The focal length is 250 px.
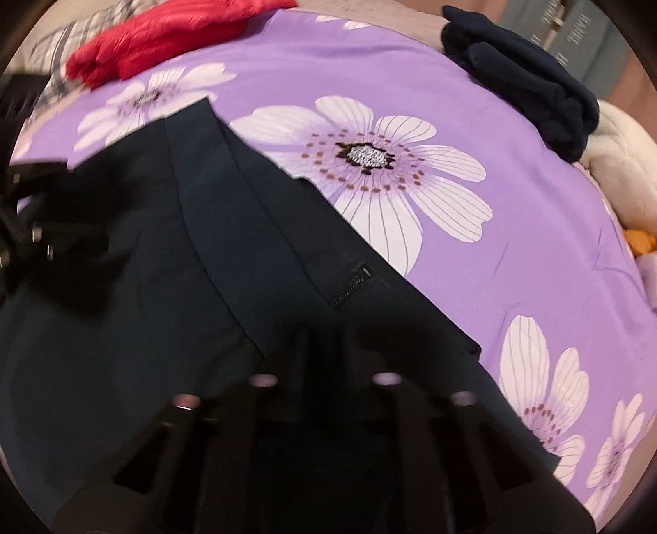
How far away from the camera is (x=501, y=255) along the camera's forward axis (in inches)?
7.56

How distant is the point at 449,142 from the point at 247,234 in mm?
266

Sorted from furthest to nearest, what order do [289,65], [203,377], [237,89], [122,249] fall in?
[289,65], [237,89], [122,249], [203,377]

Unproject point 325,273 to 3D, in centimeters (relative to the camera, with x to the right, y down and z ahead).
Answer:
(0.0, 0.3, 14.2)

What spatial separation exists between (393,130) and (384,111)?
1.84 inches

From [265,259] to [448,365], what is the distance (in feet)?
0.387

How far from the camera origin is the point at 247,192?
0.162 m

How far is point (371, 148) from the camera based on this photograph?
0.229 meters

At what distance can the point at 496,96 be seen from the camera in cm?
24.4

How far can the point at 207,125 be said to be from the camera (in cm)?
19.9

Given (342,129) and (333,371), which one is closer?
(333,371)

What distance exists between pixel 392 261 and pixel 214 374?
133 mm

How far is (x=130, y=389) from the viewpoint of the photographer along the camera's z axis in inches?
3.94

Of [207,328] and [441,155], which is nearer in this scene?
[207,328]

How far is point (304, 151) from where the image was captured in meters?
0.214

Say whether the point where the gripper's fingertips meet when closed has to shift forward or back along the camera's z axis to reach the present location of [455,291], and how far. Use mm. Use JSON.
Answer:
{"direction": "forward", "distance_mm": 40}

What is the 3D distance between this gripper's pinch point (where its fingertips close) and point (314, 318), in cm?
1.2

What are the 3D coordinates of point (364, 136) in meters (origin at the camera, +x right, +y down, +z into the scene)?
(0.041, -0.136, 0.237)

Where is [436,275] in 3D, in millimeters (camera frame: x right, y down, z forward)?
(81, 6, 173)

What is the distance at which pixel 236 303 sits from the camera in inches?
5.16

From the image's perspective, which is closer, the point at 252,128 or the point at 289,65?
the point at 252,128

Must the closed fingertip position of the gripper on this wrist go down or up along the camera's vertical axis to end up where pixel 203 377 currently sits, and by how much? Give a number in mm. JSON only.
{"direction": "down", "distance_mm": 20}

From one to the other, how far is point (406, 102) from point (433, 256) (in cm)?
24.3

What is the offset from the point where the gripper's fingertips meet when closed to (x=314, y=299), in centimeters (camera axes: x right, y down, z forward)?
(-0.7, -1.9, 0.5)

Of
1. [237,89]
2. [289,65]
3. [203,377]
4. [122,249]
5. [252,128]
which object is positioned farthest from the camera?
[289,65]

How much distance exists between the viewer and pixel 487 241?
19.7 cm

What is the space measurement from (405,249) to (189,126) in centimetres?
23.3
